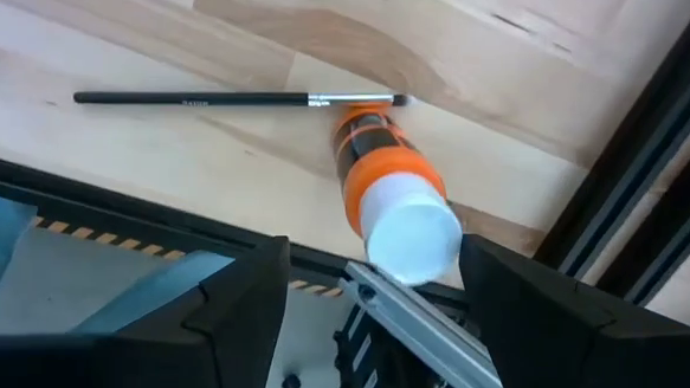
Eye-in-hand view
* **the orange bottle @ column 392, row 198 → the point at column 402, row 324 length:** 13 cm.
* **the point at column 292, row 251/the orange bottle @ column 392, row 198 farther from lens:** The point at column 292, row 251.
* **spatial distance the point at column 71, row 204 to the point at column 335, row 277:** 15 cm.
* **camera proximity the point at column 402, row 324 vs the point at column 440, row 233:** The point at column 440, row 233.
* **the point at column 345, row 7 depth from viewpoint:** 17 cm.
